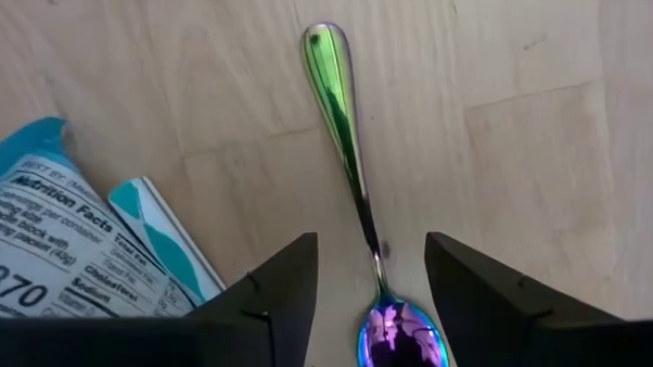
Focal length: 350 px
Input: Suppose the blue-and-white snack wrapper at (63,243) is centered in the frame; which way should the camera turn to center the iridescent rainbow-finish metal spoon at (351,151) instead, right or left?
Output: Right.
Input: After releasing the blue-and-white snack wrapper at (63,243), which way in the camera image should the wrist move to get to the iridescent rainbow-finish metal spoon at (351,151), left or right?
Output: Right.
